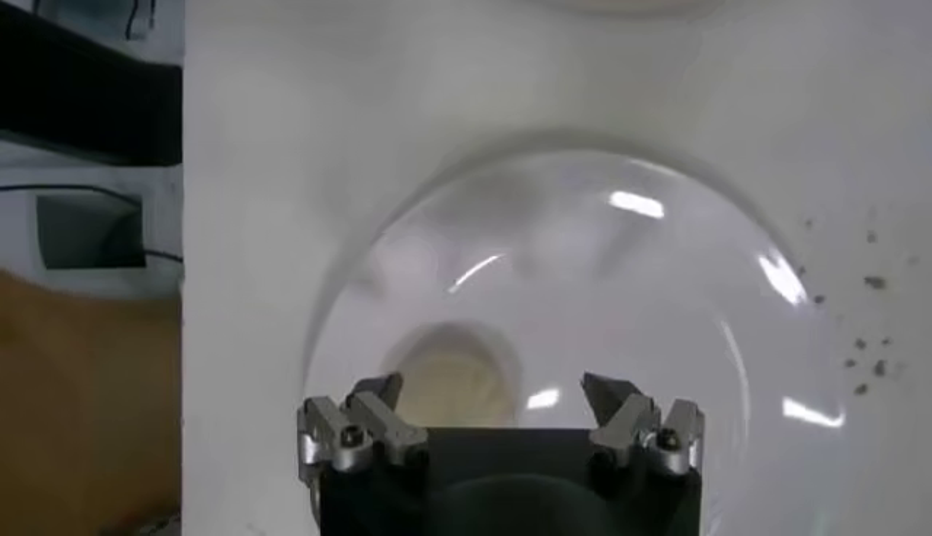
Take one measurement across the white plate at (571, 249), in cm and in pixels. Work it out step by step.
True span: about 30.9 cm
Edges: (377, 240), (841, 405)
Span in the image = sqrt((841 - 377)^2 + (405 - 240)^2) = 492 px
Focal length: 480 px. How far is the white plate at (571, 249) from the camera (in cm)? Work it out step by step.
Depth = focal length * true span / span in the image = 480 * 30.9 / 492 = 30.1 cm
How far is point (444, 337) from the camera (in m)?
0.289
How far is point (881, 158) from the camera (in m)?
0.325
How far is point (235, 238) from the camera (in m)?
0.299
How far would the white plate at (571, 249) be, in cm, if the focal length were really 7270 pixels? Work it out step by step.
Depth = focal length * true span / span in the image = 7270 * 30.9 / 492 = 456.6 cm
